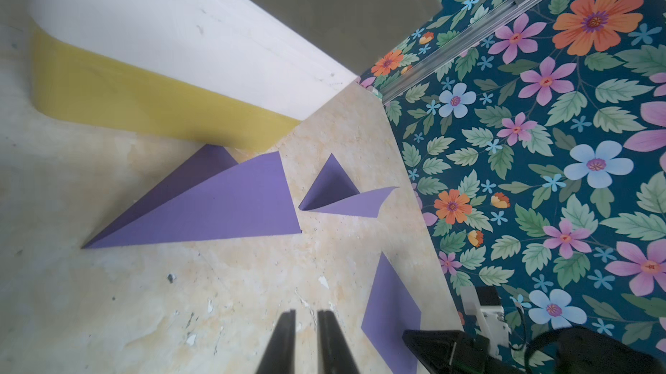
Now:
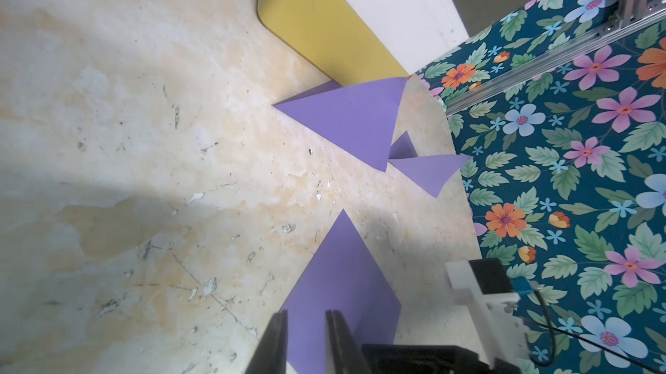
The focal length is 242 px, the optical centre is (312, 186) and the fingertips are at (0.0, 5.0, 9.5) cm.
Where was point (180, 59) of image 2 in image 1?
out of view
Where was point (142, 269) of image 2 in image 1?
out of view
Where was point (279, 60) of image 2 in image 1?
[96, 160]
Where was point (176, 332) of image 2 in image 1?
out of view
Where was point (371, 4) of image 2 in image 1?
[201, 70]
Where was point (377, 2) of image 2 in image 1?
[208, 66]
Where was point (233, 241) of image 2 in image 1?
out of view
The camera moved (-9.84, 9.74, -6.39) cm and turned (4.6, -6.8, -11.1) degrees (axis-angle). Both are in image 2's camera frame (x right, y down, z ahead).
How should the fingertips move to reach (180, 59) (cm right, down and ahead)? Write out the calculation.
Match in image 1: out of view, so can't triangulate
Depth: about 18.3 cm
Right of the camera: about -10.0 cm
Down from the camera: about -9.0 cm
Offset = (right, down, depth) - fingertips = (-10.0, -9.0, 18.3) - (0.0, 5.0, 9.5) = (-10.0, -14.0, 8.8) cm
Would the fingertips close on that exact spot? no
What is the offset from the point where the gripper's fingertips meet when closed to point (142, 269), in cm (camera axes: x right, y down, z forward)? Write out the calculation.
Match in image 1: out of view, so can't triangulate
Depth: about 13.4 cm
Right of the camera: about -9.4 cm
Down from the camera: about 4.3 cm
Offset = (right, down, depth) - fingertips = (-9.4, 4.3, 13.4) - (0.0, 5.0, 9.5) = (-9.4, -0.7, 3.9) cm
Would the fingertips close on that exact spot? no
